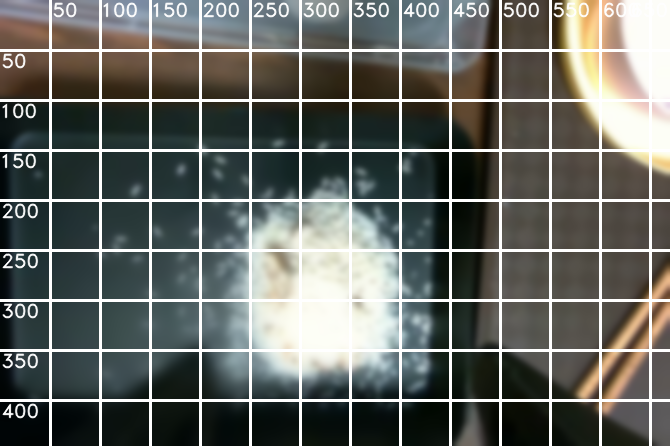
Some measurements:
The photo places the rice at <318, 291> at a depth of 0.243m.
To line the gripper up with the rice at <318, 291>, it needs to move 0.013m left.
